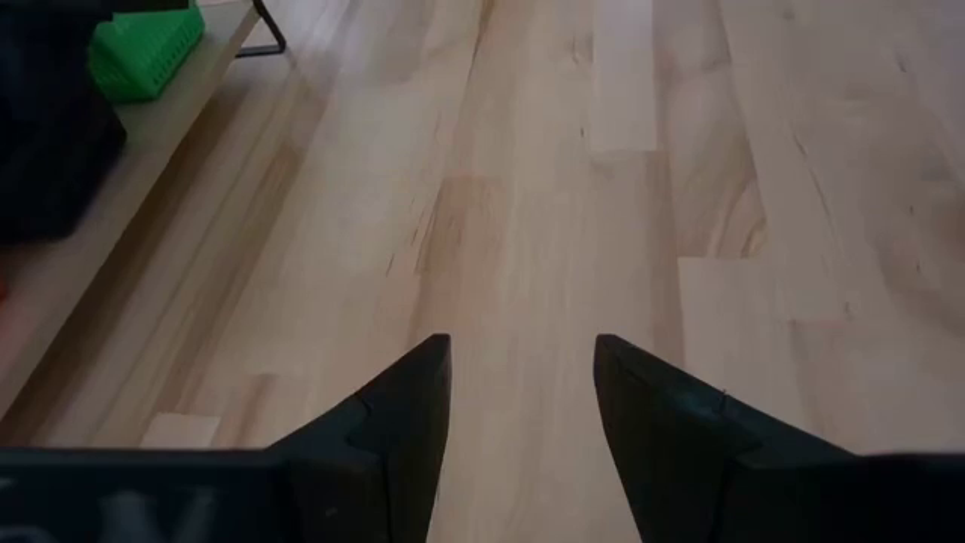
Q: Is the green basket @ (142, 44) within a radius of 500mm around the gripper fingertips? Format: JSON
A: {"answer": true}
